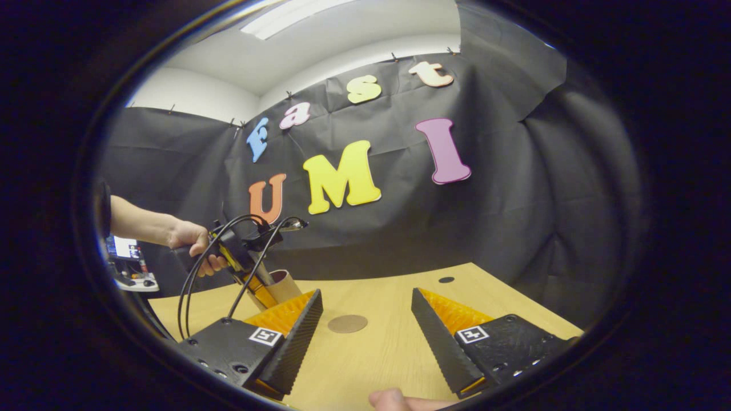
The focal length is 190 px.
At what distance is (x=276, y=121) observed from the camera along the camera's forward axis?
1053 mm

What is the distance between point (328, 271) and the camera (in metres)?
0.749

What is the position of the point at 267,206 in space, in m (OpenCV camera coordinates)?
(-0.561, -0.028, 0.926)

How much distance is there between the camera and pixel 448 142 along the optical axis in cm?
62.7

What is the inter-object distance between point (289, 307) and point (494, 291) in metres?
0.441

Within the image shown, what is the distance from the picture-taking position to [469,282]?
425 millimetres

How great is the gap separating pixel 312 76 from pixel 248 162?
1.288 m

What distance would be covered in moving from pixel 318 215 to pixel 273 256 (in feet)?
1.196

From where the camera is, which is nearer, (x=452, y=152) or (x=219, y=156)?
(x=452, y=152)

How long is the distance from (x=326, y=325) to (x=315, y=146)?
2.937 ft

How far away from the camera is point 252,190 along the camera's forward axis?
100.6cm

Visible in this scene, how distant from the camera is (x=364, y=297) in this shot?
1.566 feet

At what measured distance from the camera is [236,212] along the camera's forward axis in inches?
40.68

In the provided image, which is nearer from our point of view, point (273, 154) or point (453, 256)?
point (453, 256)

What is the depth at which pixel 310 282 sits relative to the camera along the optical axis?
71.5 centimetres

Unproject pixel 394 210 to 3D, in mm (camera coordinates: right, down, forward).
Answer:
(107, -2, 685)

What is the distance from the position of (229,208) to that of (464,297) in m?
1.472

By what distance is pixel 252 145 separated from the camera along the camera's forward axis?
110.4cm

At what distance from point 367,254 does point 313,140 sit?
724mm

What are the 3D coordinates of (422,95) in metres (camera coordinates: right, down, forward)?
(0.283, -0.668, 0.722)

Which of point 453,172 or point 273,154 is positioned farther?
point 273,154
